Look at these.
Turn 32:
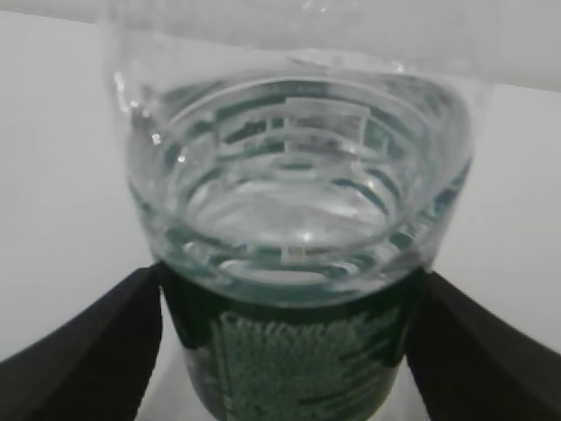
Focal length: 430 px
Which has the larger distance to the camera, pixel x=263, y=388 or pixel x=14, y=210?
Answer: Pixel x=14, y=210
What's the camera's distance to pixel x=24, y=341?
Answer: Approximately 14.4 centimetres
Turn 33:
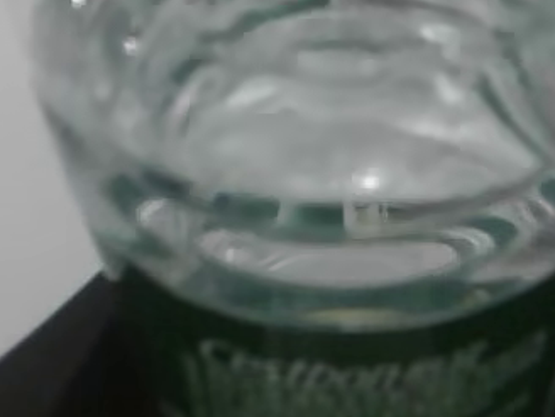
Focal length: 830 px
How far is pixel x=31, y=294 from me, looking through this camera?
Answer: Approximately 16.7 centimetres
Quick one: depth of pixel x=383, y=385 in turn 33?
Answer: Approximately 7.0 centimetres
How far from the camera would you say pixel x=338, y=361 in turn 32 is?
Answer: Approximately 7.6 centimetres
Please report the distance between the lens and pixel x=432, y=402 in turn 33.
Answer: Approximately 7.3 centimetres
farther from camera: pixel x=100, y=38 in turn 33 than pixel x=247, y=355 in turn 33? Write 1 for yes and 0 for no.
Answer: 1
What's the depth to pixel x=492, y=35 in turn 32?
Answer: Approximately 28.7 centimetres
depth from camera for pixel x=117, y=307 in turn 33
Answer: Approximately 10.4 centimetres
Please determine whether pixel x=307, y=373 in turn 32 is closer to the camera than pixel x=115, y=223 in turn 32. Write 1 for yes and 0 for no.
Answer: 1
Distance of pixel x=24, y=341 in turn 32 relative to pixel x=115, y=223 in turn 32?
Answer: Approximately 5.8 centimetres
